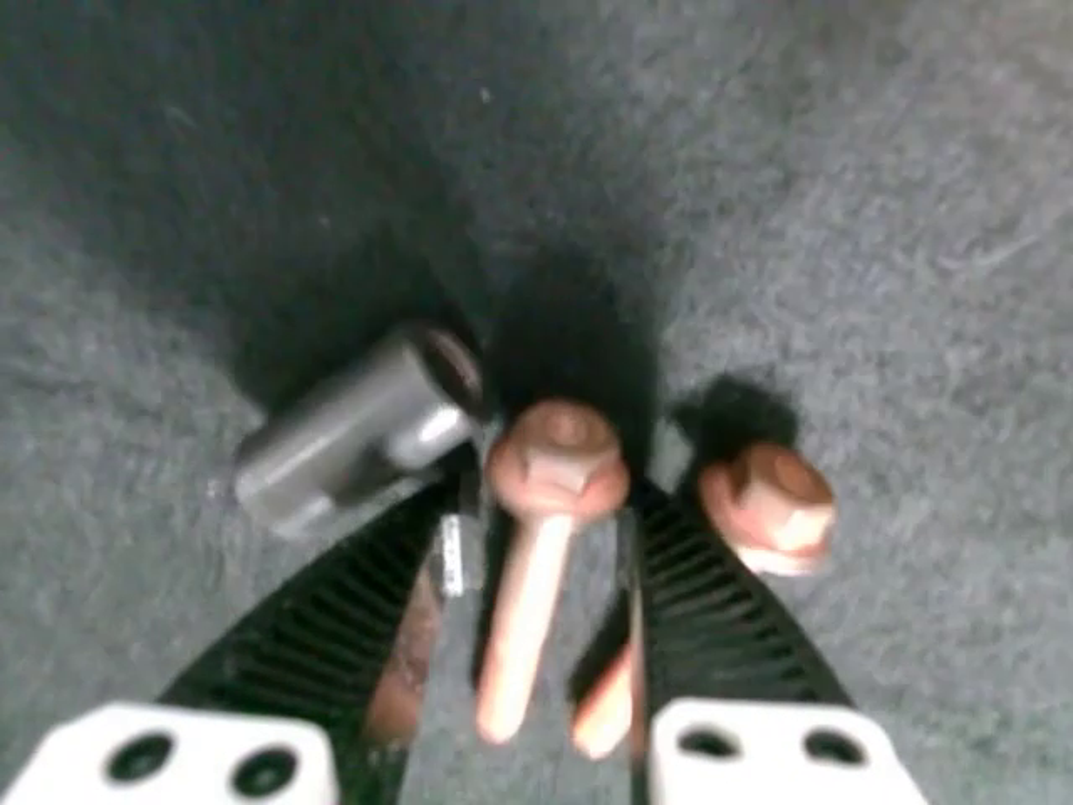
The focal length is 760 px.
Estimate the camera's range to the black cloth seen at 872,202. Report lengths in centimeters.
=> approximately 10 cm
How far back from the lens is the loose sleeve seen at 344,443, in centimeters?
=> approximately 11 cm
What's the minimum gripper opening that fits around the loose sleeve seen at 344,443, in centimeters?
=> approximately 2 cm
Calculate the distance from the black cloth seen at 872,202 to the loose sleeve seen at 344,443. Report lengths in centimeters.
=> approximately 8 cm
